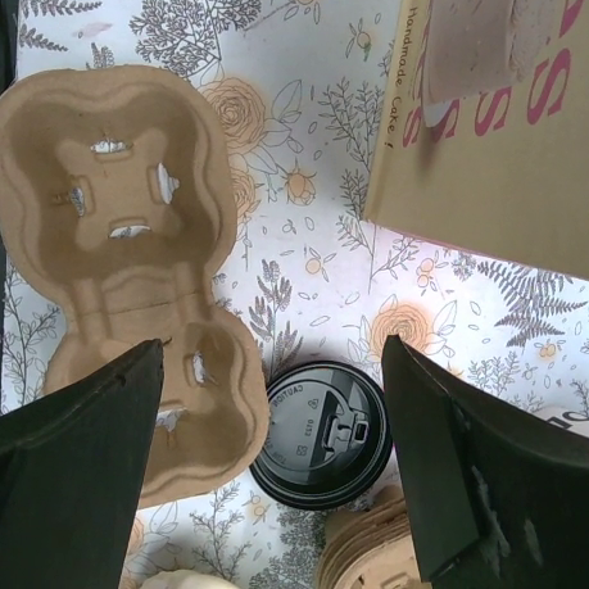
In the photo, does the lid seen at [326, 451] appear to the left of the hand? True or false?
false
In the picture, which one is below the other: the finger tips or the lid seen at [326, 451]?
the lid seen at [326, 451]
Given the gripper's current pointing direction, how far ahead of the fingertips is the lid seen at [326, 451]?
about 4.3 cm
